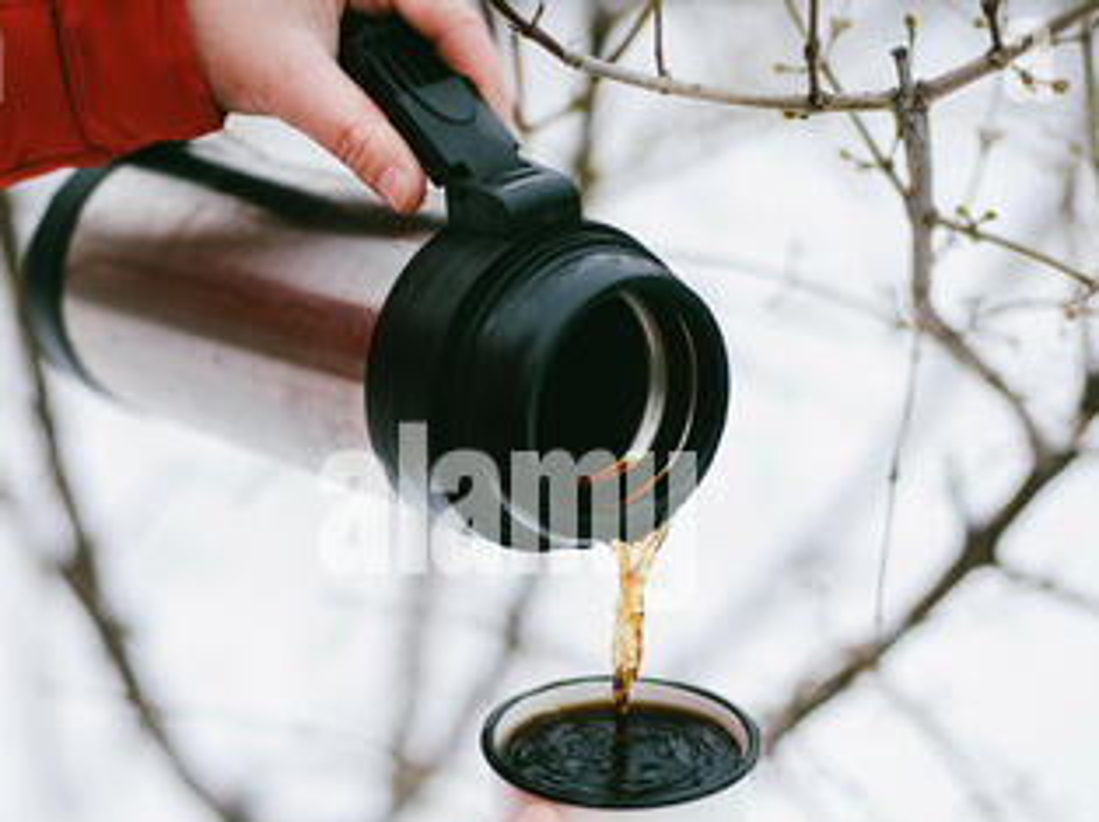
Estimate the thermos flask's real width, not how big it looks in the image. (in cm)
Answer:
about 12.1 centimeters
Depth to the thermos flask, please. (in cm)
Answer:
about 58.5 centimeters
